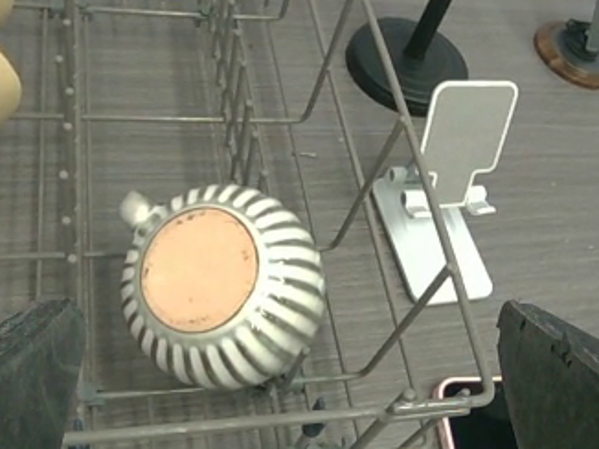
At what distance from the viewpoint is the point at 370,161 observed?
57.4 centimetres

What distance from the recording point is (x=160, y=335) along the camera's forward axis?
33.1cm

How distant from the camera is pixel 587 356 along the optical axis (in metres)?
0.109

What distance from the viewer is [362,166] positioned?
0.569 meters

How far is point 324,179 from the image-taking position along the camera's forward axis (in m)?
0.551

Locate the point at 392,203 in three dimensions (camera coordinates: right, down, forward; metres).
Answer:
(0.071, -0.016, 0.550)

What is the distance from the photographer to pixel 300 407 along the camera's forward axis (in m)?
0.438

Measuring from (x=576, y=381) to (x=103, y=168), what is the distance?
0.437m

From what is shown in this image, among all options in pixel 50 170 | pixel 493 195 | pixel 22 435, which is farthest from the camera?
pixel 493 195

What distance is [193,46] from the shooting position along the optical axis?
59.4 centimetres

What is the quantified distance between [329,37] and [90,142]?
0.807 ft

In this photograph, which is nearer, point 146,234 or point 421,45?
point 146,234

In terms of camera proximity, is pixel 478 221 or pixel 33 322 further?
pixel 478 221

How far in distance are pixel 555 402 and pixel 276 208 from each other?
0.241 m

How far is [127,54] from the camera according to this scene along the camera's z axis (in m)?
0.571

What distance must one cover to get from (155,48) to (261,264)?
0.317 m

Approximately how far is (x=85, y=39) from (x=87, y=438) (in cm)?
40.3

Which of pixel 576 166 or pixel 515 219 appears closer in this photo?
pixel 515 219

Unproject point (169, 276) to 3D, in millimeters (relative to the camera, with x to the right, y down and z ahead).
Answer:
(-59, 24, 332)

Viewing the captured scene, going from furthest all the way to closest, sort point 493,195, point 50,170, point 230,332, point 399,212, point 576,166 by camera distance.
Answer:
point 576,166
point 493,195
point 399,212
point 50,170
point 230,332

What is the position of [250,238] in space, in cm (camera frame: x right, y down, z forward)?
(-2.2, 0.6, 33.1)

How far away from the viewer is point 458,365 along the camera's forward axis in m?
0.485
